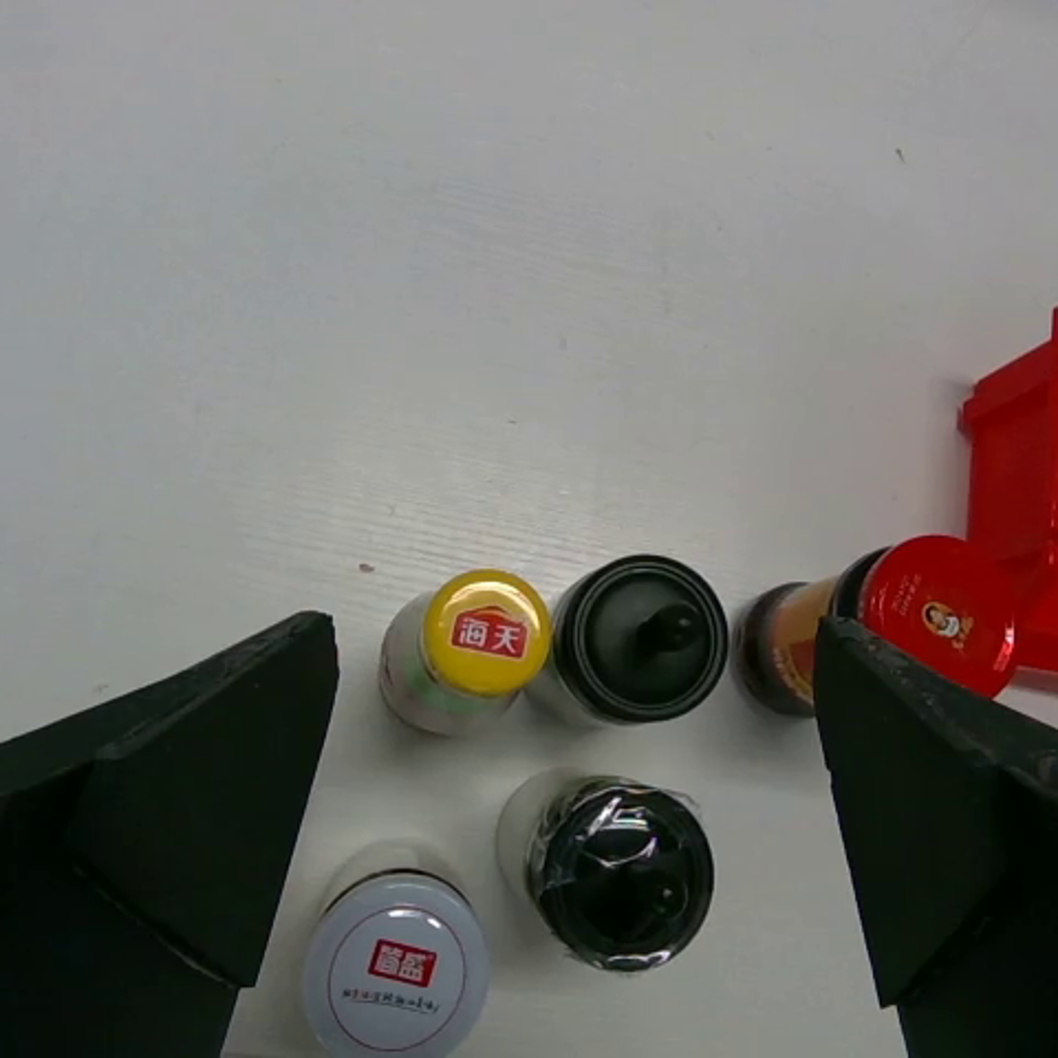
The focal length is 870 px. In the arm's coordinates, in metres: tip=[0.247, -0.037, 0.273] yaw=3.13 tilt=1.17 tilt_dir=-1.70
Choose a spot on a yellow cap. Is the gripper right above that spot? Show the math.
Yellow cap: pixel (488, 635)
Where the gripper would land: (500, 678)
Gap right in the picture: about -0.003 m
Gap up in the picture: about 0.010 m
Picture right, in the arm's axes = (cos(yaw), sin(yaw)) = (cos(3.13), sin(3.13)) = (-1.000, 0.012)
Picture up, in the arm's axes = (-sin(yaw), cos(yaw)) = (-0.012, -1.000)
Move = gap right * picture right + gap up * picture up = -0.003 * (-1.000, 0.012) + 0.010 * (-0.012, -1.000) = (0.003, -0.010) m
Target = tip + move = (0.247, -0.037) + (0.003, -0.010) = (0.250, -0.047) m
Length of the move = sqrt(0.003^2 + (-0.010)^2) = 0.010 m
Lined up (within 0.02 m)? 0.010 < 0.02, so yes
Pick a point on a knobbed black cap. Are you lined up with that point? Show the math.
Knobbed black cap: pixel (640, 635)
Where the gripper would land: (500, 678)
Gap right in the picture: about 0.060 m
Gap up in the picture: about 0.024 m
Picture right, in the arm's axes = (cos(yaw), sin(yaw)) = (cos(3.13), sin(3.13)) = (-1.000, 0.012)
Picture up, in the arm's axes = (-sin(yaw), cos(yaw)) = (-0.012, -1.000)
Move = gap right * picture right + gap up * picture up = 0.060 * (-1.000, 0.012) + 0.024 * (-0.012, -1.000) = (-0.060, -0.023) m
Target = tip + move = (0.247, -0.037) + (-0.060, -0.023) = (0.187, -0.060) m
Length of the move = sqrt((-0.060)^2 + (-0.023)^2) = 0.064 m
Lined up (within 0.02 m)? 0.064 >= 0.02, so no
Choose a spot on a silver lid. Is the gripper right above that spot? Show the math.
Silver lid: pixel (400, 966)
Where the gripper would land: (500, 678)
Gap right in the picture: about -0.014 m
Gap up in the picture: about -0.085 m
Picture right, in the arm's axes = (cos(yaw), sin(yaw)) = (cos(3.13), sin(3.13)) = (-1.000, 0.012)
Picture up, in the arm's axes = (-sin(yaw), cos(yaw)) = (-0.012, -1.000)
Move = gap right * picture right + gap up * picture up = -0.014 * (-1.000, 0.012) + (-0.085) * (-0.012, -1.000) = (0.015, 0.085) m
Target = tip + move = (0.247, -0.037) + (0.015, 0.085) = (0.262, 0.048) m
Length of the move = sqrt(0.015^2 + 0.085^2) = 0.086 m
Lined up (within 0.02 m)? 0.086 >= 0.02, so no
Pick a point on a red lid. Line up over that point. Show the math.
Red lid: pixel (915, 620)
Where the gripper would land: (500, 678)
Gap right in the picture: about 0.158 m
Gap up in the picture: about 0.031 m
Picture right, in the arm's axes = (cos(yaw), sin(yaw)) = (cos(3.13), sin(3.13)) = (-1.000, 0.012)
Picture up, in the arm's axes = (-sin(yaw), cos(yaw)) = (-0.012, -1.000)
Move = gap right * picture right + gap up * picture up = 0.158 * (-1.000, 0.012) + 0.031 * (-0.012, -1.000) = (-0.158, -0.029) m
Target = tip + move = (0.247, -0.037) + (-0.158, -0.029) = (0.089, -0.066) m
Length of the move = sqrt((-0.158)^2 + (-0.029)^2) = 0.161 m
Lined up to begin with (within 0.02 m)? 0.161 >= 0.02, so no
